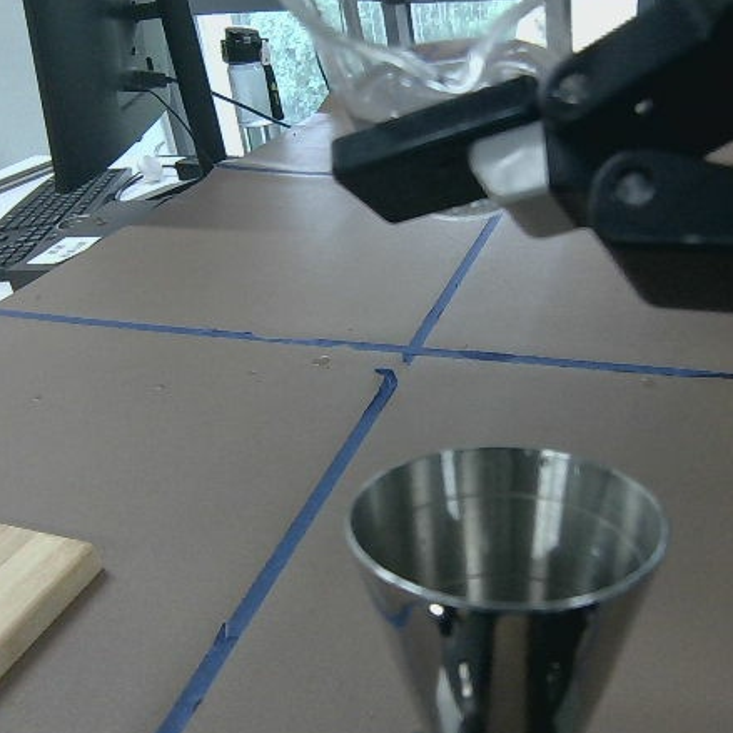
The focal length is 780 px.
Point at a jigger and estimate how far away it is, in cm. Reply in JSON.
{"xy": [508, 558], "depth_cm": 19.9}
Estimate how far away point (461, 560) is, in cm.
19.9
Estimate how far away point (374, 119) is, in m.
0.14
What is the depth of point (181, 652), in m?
0.35
